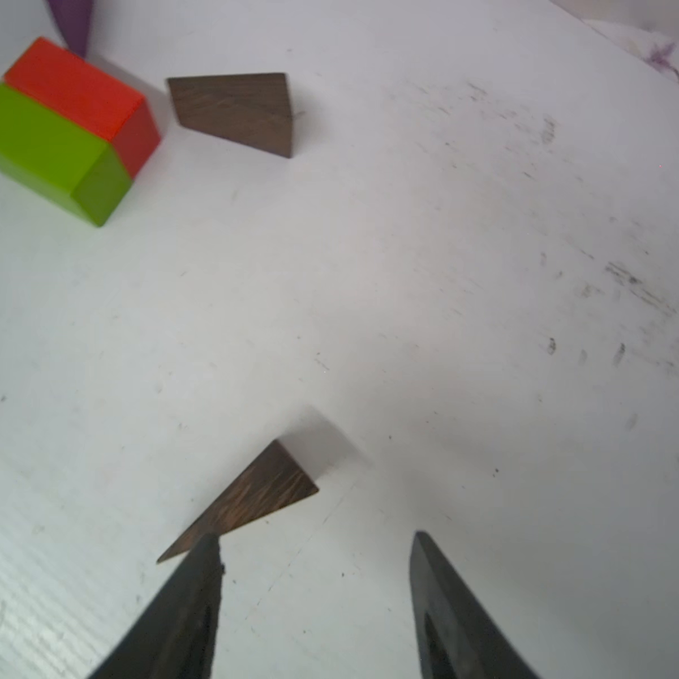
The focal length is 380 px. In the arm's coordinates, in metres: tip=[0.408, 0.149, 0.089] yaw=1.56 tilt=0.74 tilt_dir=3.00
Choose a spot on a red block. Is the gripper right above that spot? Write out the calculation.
Red block: at (48, 74)
Spot straight below the gripper: (289, 508)
Gap right in the image ≈ -0.118 m
Gap up in the image ≈ 0.180 m
Image right, in the arm's axes = (cos(yaw), sin(yaw)) = (cos(1.56), sin(1.56)) = (0.011, 1.000)
Image up, in the arm's axes = (-sin(yaw), cos(yaw)) = (-1.000, 0.011)
Move = gap right * image right + gap up * image up = -0.118 * (0.011, 1.000) + 0.180 * (-1.000, 0.011) = (-0.181, -0.116) m
New position = tip + move = (0.408, 0.149) + (-0.181, -0.116) = (0.227, 0.033) m
Length of the move = sqrt((-0.181)^2 + (-0.116)^2) = 0.215 m
Lined up (within 0.02 m)? 0.215 >= 0.02, so no
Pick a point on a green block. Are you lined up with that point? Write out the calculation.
Green block: at (67, 163)
Spot straight below the gripper: (289, 508)
Gap right in the image ≈ -0.103 m
Gap up in the image ≈ 0.137 m
Image right, in the arm's axes = (cos(yaw), sin(yaw)) = (cos(1.56), sin(1.56)) = (0.011, 1.000)
Image up, in the arm's axes = (-sin(yaw), cos(yaw)) = (-1.000, 0.011)
Move = gap right * image right + gap up * image up = -0.103 * (0.011, 1.000) + 0.137 * (-1.000, 0.011) = (-0.138, -0.101) m
New position = tip + move = (0.408, 0.149) + (-0.138, -0.101) = (0.270, 0.048) m
Length of the move = sqrt((-0.138)^2 + (-0.101)^2) = 0.171 m
Lined up (within 0.02 m)? 0.171 >= 0.02, so no
